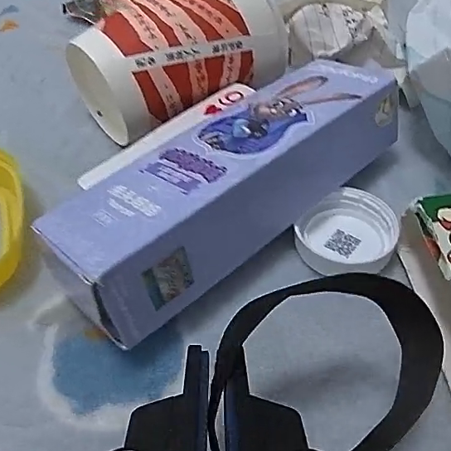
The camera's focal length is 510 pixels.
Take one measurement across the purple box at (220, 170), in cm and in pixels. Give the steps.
True span ≈ 5.0 cm
Endpoints: (192, 129), (268, 241)
Span in the image = √((268 - 192)² + (241 - 129)²) = 135 px
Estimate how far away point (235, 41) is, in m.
0.20
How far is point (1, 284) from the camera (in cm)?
17.7
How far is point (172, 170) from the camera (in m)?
0.17
